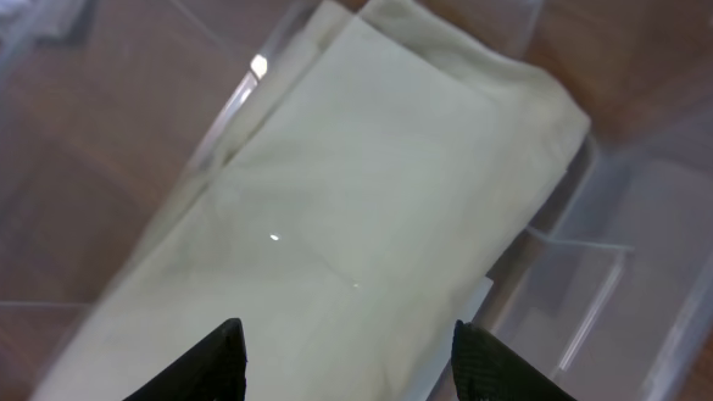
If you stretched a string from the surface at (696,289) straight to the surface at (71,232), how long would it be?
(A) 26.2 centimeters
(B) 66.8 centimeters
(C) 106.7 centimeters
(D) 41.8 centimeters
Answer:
D
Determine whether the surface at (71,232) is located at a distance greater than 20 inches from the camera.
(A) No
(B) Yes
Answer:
A
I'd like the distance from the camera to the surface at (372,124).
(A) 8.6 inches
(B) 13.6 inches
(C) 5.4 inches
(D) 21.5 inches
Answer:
A
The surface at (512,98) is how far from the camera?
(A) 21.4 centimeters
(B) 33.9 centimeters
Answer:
A
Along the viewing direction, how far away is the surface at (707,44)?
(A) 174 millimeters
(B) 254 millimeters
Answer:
B
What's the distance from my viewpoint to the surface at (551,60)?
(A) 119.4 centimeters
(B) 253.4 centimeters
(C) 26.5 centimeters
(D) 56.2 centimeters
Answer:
C
